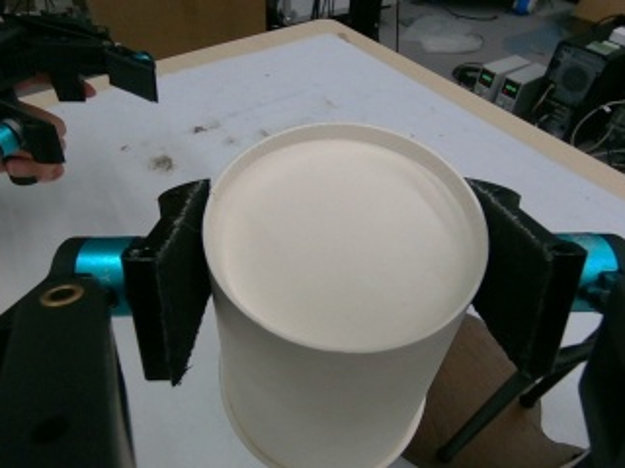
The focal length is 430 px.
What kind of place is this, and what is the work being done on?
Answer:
It looks like a workshop or lab, with a table that has a white top and a light wooden edge.
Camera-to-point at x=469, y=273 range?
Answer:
8.2 centimetres
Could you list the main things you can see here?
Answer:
White round container, black gripper jaws, table, part of a hand, electronic equipment, cables
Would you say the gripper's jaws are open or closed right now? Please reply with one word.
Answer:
Open
